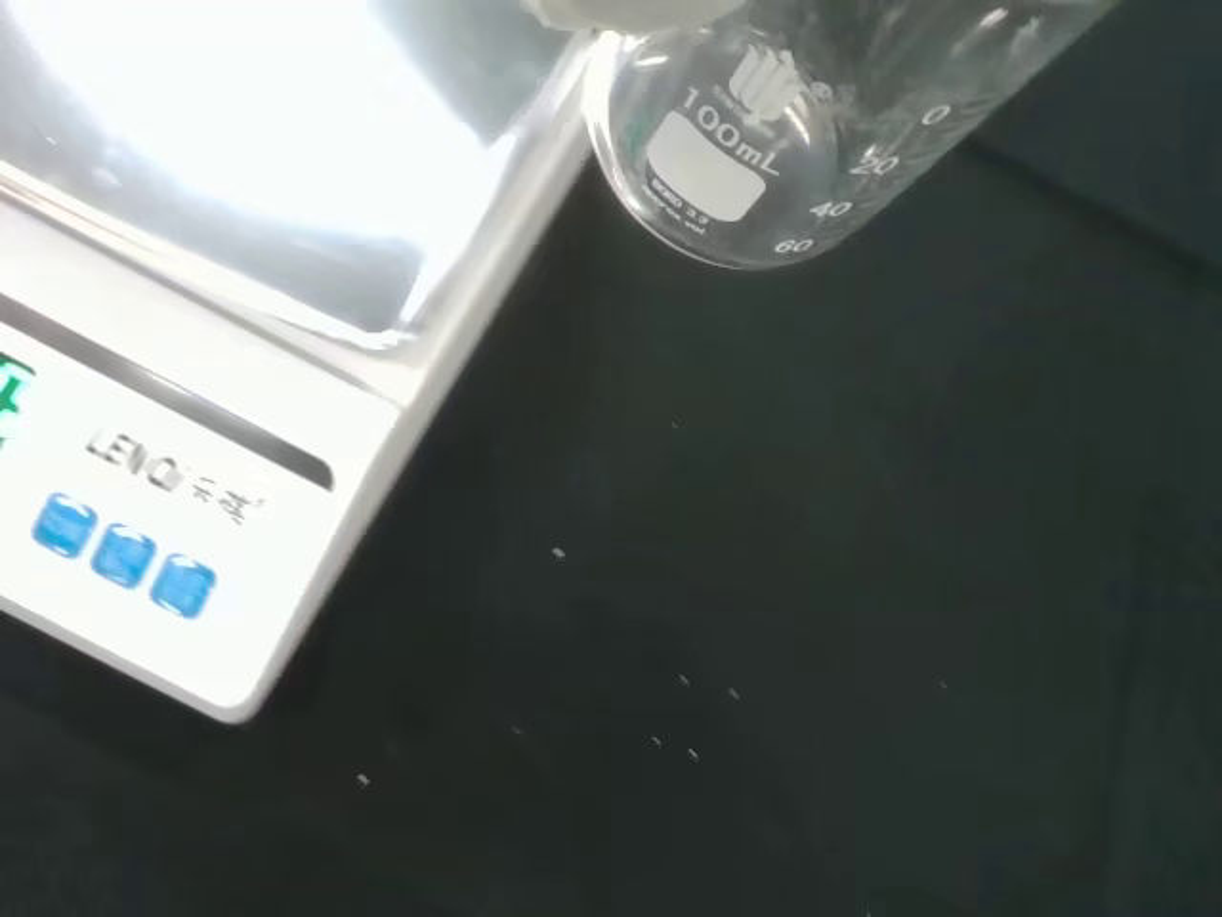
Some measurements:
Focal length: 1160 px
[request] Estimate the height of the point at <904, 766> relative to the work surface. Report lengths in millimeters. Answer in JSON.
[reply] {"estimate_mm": 0}
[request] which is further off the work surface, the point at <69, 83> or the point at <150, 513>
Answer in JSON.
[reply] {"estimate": "point at <69, 83>"}
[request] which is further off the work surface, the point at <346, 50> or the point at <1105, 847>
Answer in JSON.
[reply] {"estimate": "point at <346, 50>"}
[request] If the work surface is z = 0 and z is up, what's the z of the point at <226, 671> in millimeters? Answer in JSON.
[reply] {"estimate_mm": 24}
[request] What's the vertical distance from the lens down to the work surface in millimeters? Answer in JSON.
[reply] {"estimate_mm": 329}
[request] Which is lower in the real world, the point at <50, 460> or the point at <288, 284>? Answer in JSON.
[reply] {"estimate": "point at <50, 460>"}
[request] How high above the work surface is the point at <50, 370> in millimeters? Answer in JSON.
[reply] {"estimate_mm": 45}
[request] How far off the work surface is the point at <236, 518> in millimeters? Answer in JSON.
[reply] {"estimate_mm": 41}
